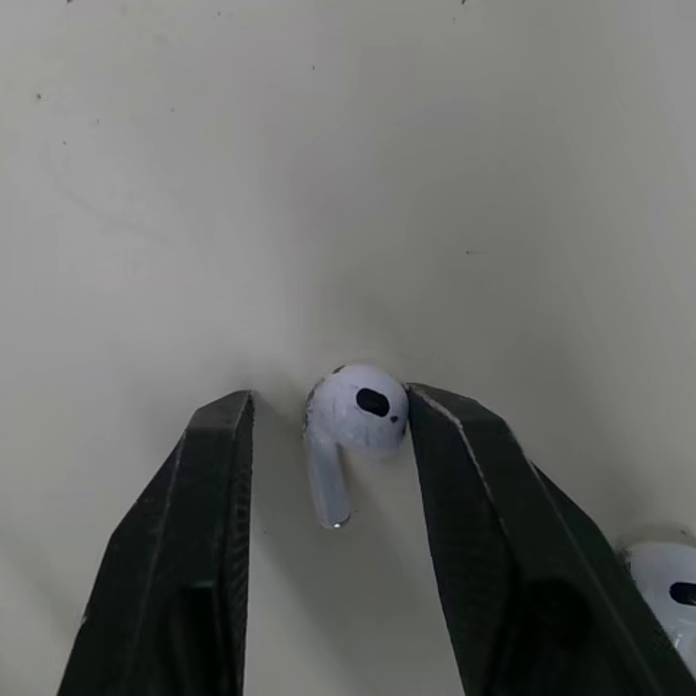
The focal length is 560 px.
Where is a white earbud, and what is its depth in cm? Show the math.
Location: (351, 422)
Opposite edges: (306, 445), (400, 445)
Span in the image = 400 - 306 = 94 px
Actual span ≈ 1.7 cm
Distance = focal length · actual span / span in the image = 560 · 1.7 / 94 = 10.1 cm
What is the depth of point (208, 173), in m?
0.095
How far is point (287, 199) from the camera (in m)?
0.096
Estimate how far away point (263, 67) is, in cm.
9.1
